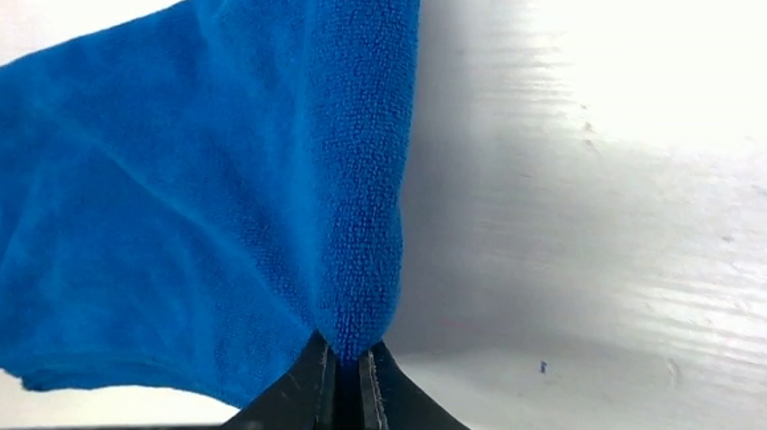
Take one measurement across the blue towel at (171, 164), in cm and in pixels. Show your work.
Actual size ~ 15.5 cm
Edges: (171, 7), (171, 387)
Size in pixels = 387 - 7 = 380 px
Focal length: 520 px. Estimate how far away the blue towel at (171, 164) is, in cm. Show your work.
Depth = focal length * actual size / size in pixels = 520 * 15.5 / 380 = 21.2 cm
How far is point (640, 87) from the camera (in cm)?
14.3
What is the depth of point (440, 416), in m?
0.086
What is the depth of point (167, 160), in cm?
19.8
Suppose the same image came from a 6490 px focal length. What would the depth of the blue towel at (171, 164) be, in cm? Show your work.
Depth = focal length * actual size / size in pixels = 6490 * 15.5 / 380 = 264.7 cm
